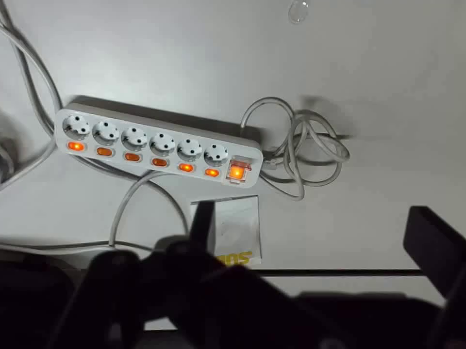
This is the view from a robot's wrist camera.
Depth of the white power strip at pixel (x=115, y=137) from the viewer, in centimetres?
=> 54.8
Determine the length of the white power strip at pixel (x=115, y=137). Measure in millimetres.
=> 312
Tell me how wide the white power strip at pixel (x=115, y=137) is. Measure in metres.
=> 0.078
